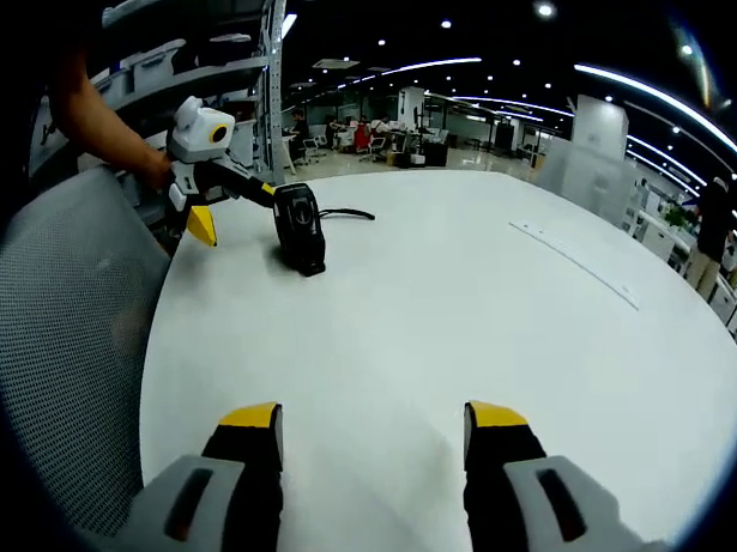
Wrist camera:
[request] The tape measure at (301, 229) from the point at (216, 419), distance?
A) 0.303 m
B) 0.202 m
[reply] B
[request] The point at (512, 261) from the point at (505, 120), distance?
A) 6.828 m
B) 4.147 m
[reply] A
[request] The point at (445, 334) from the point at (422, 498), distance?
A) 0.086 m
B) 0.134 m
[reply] B
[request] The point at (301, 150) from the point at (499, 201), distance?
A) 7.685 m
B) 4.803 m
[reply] B
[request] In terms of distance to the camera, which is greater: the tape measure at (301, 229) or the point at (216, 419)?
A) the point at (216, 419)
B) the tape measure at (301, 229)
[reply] B
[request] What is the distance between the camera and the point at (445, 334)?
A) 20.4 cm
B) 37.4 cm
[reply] A
